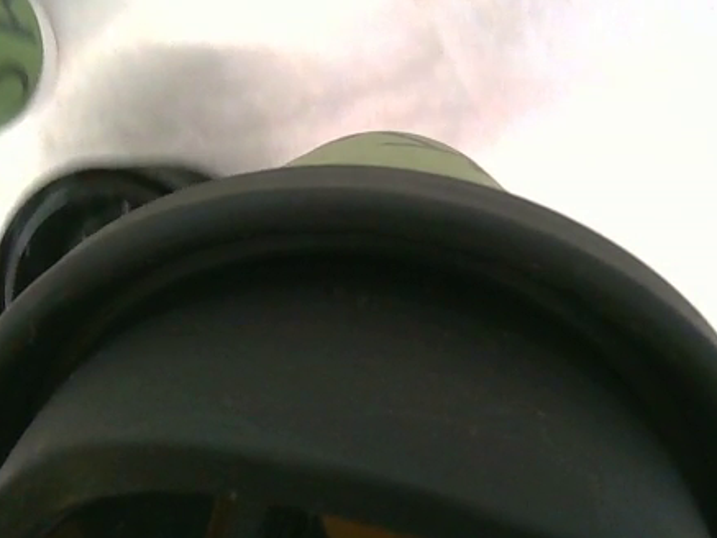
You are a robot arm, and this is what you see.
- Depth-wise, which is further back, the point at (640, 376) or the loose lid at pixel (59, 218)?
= loose lid at pixel (59, 218)
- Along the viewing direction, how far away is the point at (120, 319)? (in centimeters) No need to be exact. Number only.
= 7
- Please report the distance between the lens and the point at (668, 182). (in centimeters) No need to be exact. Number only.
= 23
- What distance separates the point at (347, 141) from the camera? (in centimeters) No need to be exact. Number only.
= 22
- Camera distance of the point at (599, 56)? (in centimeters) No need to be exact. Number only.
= 22
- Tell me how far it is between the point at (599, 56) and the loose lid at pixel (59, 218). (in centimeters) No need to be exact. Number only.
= 19
